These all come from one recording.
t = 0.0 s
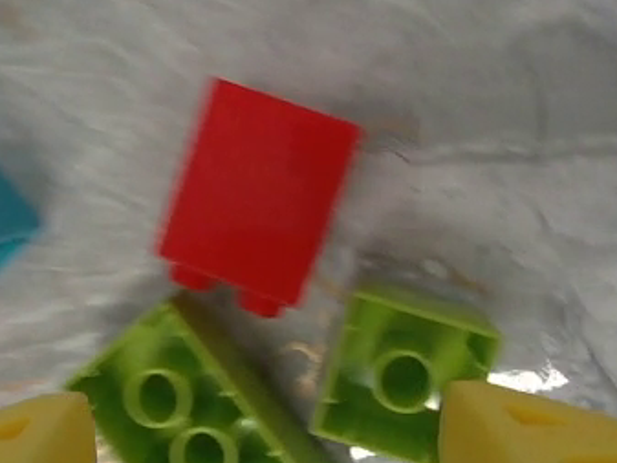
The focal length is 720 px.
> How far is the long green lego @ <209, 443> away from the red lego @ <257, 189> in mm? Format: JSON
{"value_mm": 61}
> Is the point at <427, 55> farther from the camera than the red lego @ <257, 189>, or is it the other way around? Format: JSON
{"value": "point at <427, 55>"}
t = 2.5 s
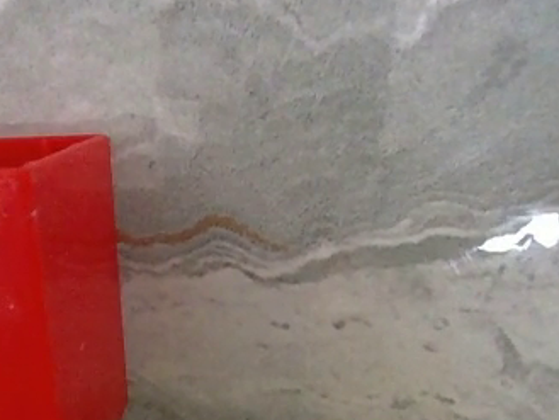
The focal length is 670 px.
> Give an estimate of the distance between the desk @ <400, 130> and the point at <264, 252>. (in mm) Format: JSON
{"value_mm": 22}
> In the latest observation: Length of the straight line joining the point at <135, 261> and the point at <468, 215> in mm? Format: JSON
{"value_mm": 43}
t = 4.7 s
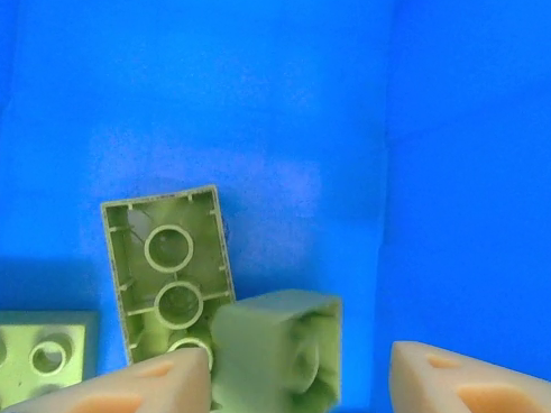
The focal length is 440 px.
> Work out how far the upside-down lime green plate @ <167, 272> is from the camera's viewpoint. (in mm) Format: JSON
{"value_mm": 123}
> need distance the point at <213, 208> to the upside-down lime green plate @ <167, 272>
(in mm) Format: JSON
{"value_mm": 22}
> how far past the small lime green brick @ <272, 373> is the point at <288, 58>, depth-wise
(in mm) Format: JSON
{"value_mm": 48}
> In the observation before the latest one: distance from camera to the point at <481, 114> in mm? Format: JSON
{"value_mm": 85}
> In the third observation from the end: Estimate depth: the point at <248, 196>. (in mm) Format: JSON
{"value_mm": 141}
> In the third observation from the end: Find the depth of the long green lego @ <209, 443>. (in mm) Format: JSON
{"value_mm": 164}
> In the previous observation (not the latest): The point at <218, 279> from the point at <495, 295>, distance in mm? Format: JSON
{"value_mm": 36}
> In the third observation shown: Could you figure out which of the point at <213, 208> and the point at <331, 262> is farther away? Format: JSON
{"value": "point at <331, 262>"}
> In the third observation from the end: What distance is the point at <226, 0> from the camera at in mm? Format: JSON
{"value_mm": 167}
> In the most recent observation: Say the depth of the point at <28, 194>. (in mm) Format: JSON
{"value_mm": 137}
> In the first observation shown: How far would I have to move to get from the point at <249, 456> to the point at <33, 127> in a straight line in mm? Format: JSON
{"value_mm": 95}
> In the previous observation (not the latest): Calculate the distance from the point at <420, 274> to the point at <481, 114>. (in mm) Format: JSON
{"value_mm": 21}
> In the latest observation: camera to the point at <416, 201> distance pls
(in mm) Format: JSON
{"value_mm": 136}
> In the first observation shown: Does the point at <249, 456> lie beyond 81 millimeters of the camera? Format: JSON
{"value": true}
